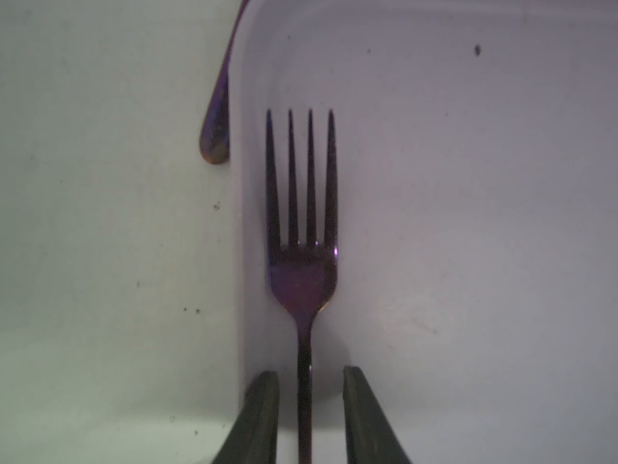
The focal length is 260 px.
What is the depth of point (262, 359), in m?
0.09
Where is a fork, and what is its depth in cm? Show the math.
Location: (301, 263)
Edges: (271, 287), (335, 286)
Size in pixels = sqrt((335 - 271)^2 + (287 - 286)^2) = 64 px
Physical size: about 2.2 cm
Distance = focal length * physical size / size in pixels = 260 * 2.2 / 64 = 8.9 cm
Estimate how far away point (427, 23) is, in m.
0.08
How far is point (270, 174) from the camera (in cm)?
8.3
